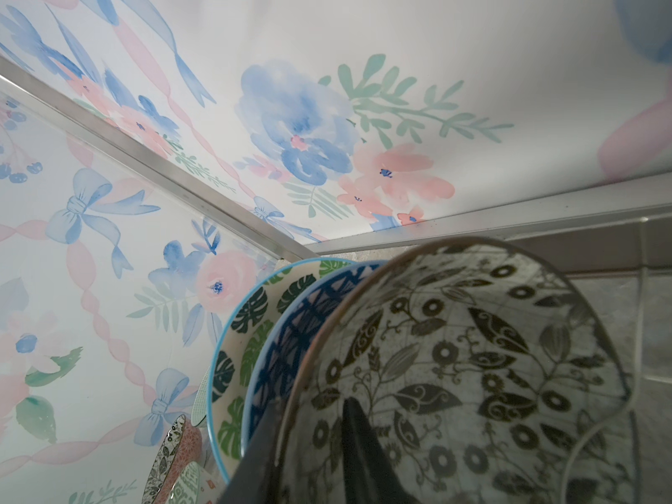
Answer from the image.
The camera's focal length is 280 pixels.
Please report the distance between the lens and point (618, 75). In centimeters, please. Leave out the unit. 15.1
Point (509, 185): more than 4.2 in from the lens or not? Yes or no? Yes
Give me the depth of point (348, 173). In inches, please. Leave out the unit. 12.4
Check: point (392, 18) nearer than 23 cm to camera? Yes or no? Yes
